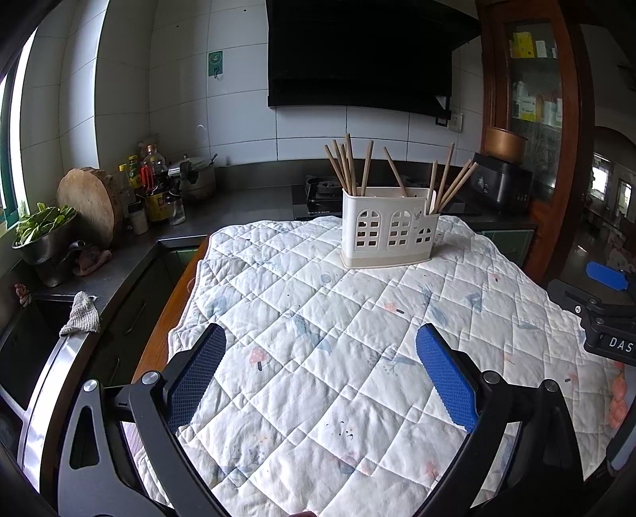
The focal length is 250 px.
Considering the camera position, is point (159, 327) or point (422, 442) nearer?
point (422, 442)

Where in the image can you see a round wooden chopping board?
(92, 207)

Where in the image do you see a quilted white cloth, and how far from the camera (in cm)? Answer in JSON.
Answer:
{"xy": [338, 358], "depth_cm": 29.1}

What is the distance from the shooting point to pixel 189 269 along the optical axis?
1.601 feet

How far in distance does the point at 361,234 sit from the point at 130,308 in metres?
0.585

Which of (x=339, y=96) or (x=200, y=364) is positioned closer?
(x=200, y=364)

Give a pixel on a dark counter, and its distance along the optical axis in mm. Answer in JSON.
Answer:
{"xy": [239, 203], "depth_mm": 908}

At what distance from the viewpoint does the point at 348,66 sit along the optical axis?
2.701 feet

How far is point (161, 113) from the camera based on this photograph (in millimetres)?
866

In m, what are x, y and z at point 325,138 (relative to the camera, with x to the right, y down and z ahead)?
(0.023, -0.566, 1.076)

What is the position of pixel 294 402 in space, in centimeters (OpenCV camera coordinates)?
(-3.0, 16.1, 23.8)

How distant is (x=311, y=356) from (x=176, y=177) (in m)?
0.805

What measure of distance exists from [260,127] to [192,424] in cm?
113.9

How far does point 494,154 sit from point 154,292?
1.437 m

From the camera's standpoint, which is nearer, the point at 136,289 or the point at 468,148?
the point at 136,289

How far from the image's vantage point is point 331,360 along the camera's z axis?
0.289 meters

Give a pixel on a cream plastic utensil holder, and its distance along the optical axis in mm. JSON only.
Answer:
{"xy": [388, 233], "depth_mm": 441}

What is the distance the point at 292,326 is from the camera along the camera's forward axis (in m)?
0.342

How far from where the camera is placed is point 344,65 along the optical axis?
819 millimetres

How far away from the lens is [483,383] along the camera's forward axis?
6.2 centimetres

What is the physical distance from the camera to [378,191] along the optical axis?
0.460 m
